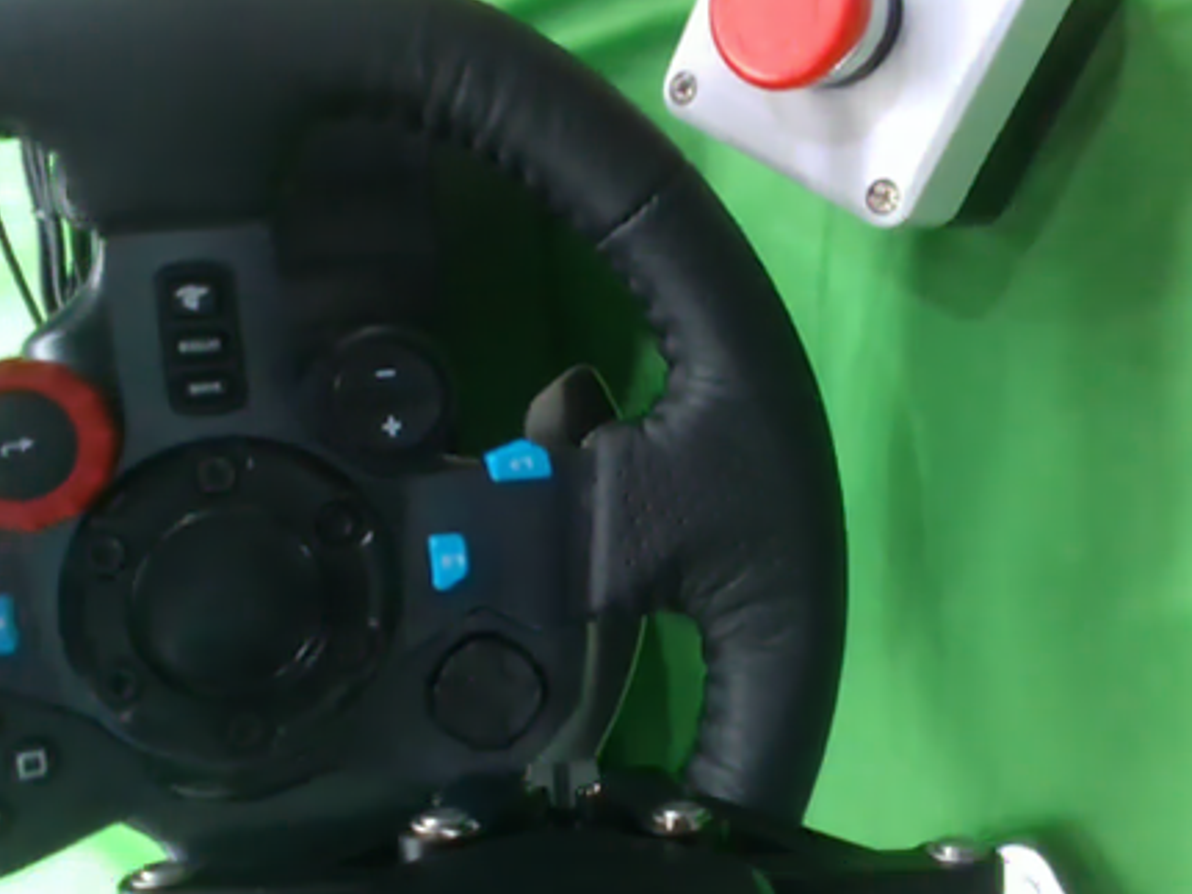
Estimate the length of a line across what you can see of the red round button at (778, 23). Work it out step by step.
True size: about 3.2 cm
Opposite edges: (712, 23), (869, 23)
Apparent size = 869 - 712 = 157 px
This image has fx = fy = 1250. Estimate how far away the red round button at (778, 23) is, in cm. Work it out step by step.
Distance = focal length * true size / apparent size = 1250 * 3.2 / 157 = 25.5 cm
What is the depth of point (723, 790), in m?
0.28
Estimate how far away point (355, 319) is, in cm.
28.3
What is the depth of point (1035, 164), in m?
0.32
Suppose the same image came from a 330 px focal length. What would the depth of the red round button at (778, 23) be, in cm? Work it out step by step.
Distance = focal length * true size / apparent size = 330 * 3.2 / 157 = 6.7 cm
